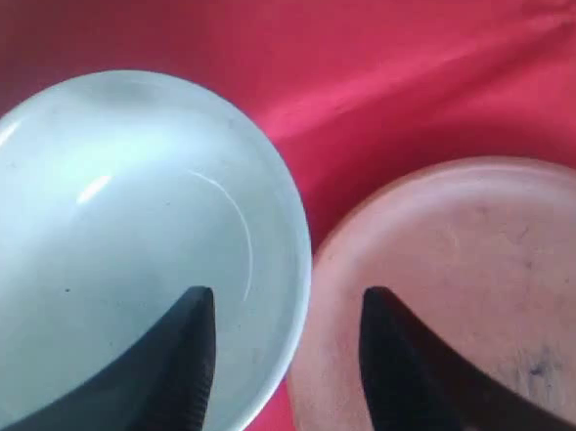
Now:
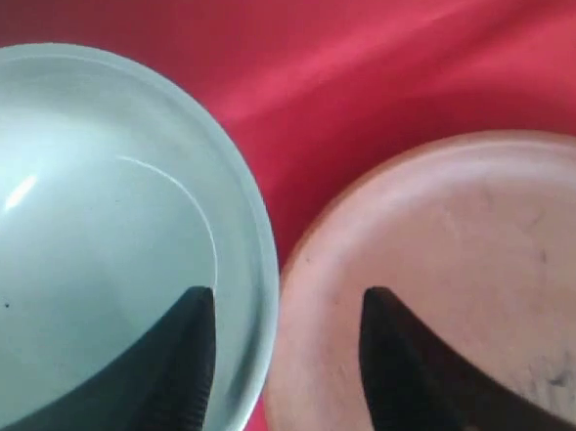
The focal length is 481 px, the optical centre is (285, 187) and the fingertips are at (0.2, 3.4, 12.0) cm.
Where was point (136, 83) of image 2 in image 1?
[202, 103]
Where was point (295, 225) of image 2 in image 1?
[320, 230]
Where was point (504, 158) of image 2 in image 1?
[499, 181]
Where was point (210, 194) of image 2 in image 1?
[252, 199]
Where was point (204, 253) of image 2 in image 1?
[240, 252]
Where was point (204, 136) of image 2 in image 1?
[254, 149]
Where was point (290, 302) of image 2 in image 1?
[315, 293]
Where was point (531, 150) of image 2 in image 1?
[523, 175]
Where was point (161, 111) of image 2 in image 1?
[219, 128]
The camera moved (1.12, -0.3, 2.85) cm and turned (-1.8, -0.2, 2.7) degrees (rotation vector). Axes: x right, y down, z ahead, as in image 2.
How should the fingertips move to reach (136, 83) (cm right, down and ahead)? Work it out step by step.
Same point in image 1: (202, 103)
Lens distortion: small
With the camera's turn undone = (202, 103) rotated by (1.8, 0.2, -2.7) degrees = (199, 91)
Parallax in x = 199 - 136 = 63 px
Pixels from centre = 199 - 285 = -86 px
Depth = (focal length * move right - pixels from centre * move ahead) / parallax = (481 * 1.12 - (-86) * 2.85) / 63 = (538.72 - (-245.1)) / 63 = 783.82 / 63 = 12.4 cm
Right of the camera = (x - centre x) * depth / focal length = (136 - 285) * 12.4 / 481 = -3.8 cm
Down from the camera = (y - centre y) * depth / focal length = (83 - 187) * 12.4 / 481 = -2.7 cm
From the fingertips = (right, down, depth) - fingertips = (-3.8, -2.7, 12.4) - (0.2, 3.4, 12.0) = (-4.0, -6.1, 0.4) cm
Between the fingers? no
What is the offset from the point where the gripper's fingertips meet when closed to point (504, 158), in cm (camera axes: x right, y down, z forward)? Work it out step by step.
Same point in image 1: (499, 181)
Lens distortion: small
With the camera's turn undone = (499, 181) rotated by (1.8, 0.2, -2.7) degrees = (500, 156)
Parallax in x = 500 - 504 = -4 px, too small to triangulate
Depth by eye ~ 15.0 cm
Right of the camera = (x - centre x) * depth / focal length = (504 - 285) * 15.0 / 481 = 6.8 cm
Down from the camera = (y - centre y) * depth / focal length = (158 - 187) * 15.0 / 481 = -0.9 cm
From the fingertips = (right, down, depth) - fingertips = (6.8, -0.9, 15.0) - (0.2, 3.4, 12.0) = (6.6, -4.3, 3.0) cm
Between the fingers? no
